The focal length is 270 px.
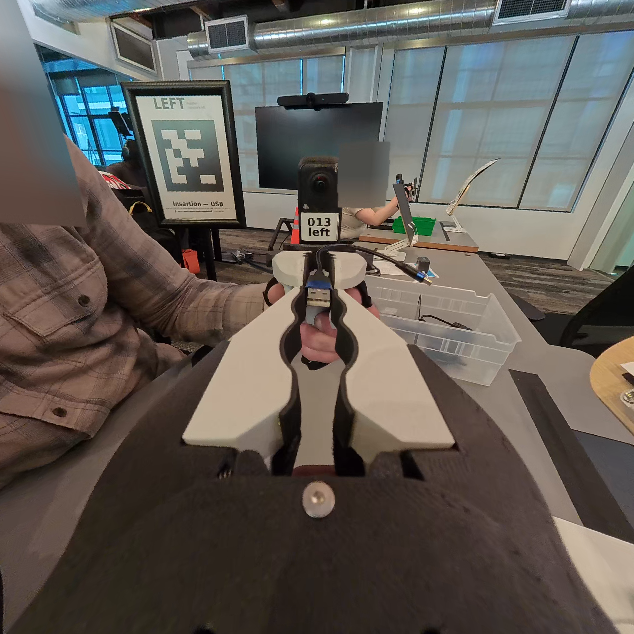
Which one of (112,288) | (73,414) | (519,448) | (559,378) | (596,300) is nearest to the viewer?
(73,414)

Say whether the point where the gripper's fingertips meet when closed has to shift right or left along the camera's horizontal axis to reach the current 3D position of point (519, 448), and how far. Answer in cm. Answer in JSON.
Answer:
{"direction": "right", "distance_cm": 26.5}

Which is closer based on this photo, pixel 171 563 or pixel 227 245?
pixel 171 563

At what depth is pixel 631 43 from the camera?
3.214 meters

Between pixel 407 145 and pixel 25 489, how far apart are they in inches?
209.10

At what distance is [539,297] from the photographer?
115.56 inches

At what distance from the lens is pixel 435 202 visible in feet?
14.873

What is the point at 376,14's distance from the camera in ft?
10.714

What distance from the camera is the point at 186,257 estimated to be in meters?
2.979

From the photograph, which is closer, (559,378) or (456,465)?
(456,465)

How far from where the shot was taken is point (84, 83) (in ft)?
14.163

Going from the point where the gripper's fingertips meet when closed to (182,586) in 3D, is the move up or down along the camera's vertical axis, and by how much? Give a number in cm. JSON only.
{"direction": "down", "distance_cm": 5.5}

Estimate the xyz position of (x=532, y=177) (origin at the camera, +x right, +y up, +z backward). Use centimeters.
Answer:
(324.9, 210.4, -401.2)

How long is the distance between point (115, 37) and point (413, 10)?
13.818 ft

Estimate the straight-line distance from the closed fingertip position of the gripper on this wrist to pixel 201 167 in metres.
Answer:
0.687

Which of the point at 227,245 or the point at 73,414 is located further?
the point at 227,245

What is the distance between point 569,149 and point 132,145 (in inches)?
210.68

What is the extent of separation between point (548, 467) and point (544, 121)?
5.341 m

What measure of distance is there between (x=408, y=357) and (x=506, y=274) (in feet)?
14.522

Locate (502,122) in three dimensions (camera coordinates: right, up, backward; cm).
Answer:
(269.6, 283.0, -386.7)

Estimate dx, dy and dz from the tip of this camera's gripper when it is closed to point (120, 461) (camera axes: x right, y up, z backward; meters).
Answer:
(-0.044, -0.047, 0.094)

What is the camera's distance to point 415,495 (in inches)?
1.98

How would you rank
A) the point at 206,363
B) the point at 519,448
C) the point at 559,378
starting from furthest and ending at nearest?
the point at 559,378 → the point at 519,448 → the point at 206,363

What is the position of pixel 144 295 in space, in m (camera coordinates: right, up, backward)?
(-0.258, 0.033, -0.396)

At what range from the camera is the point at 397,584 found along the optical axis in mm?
40

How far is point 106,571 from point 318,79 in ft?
19.028

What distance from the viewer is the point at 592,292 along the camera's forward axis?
3.131 m
